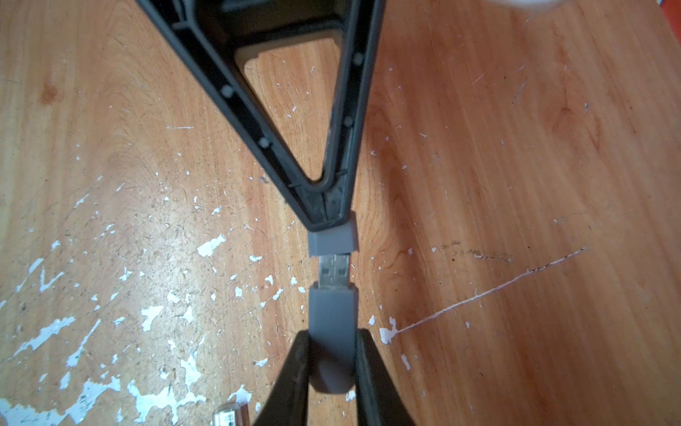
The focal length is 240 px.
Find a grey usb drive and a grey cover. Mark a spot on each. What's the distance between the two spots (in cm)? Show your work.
Grey usb drive: pixel (333, 313), depth ≈ 9.3 cm
Grey cover: pixel (333, 239), depth ≈ 8.9 cm
Offset across the image ≈ 2.7 cm
Depth offset = 9.3 - 8.9 = 0.4 cm
Total distance = sqrt(offset across the image^2 + depth offset^2) = sqrt(2.7^2 + 0.4^2) = 2.7 cm
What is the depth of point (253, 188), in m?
0.189
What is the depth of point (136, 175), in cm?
18.4
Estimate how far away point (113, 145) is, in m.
0.188
